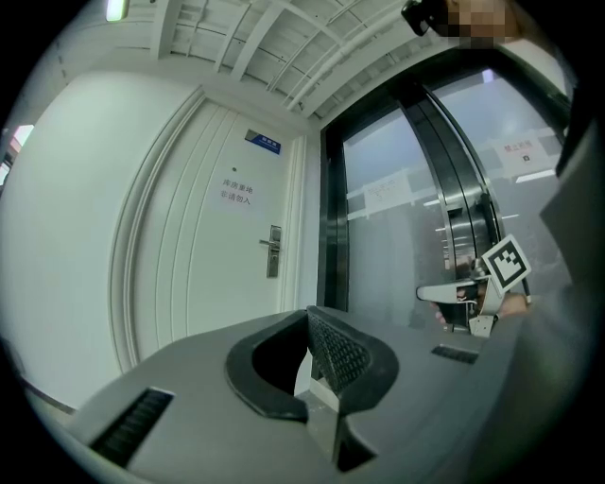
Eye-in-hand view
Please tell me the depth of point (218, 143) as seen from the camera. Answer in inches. 28.8
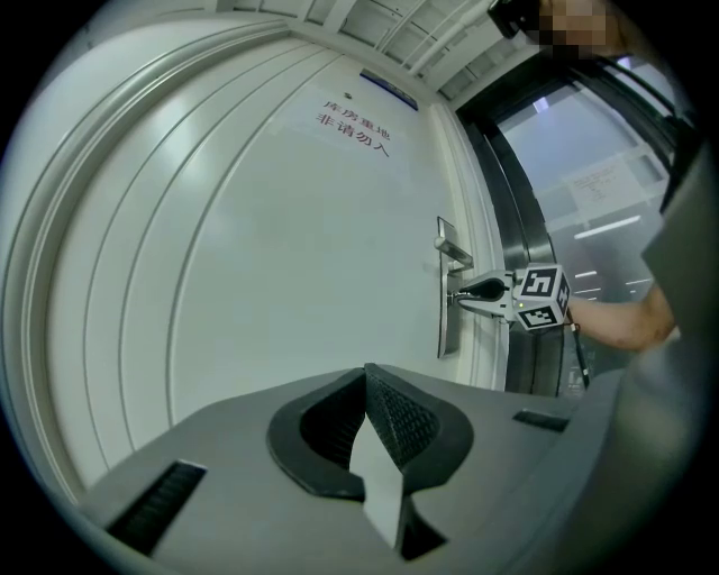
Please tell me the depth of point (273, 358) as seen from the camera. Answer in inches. 7.2
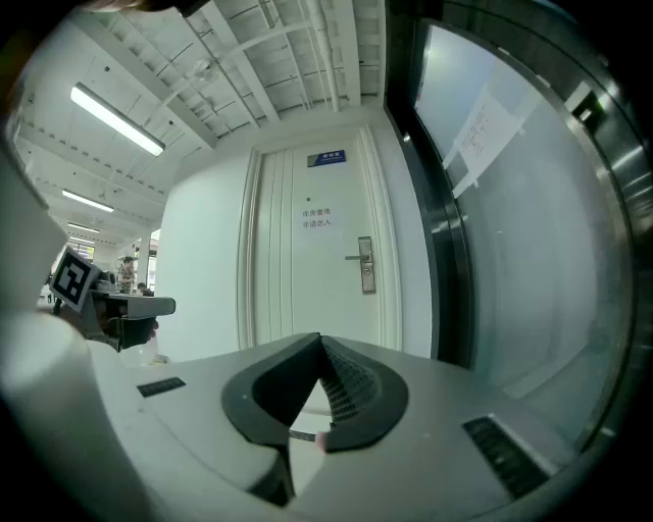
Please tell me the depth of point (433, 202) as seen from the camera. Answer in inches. 30.1
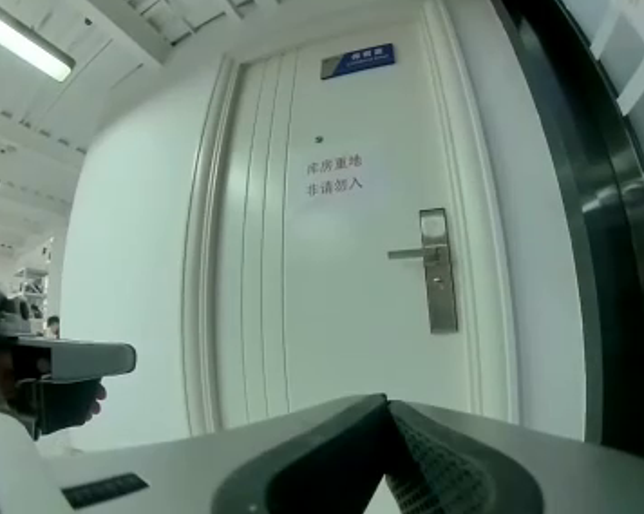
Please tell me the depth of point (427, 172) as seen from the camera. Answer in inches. 28.7
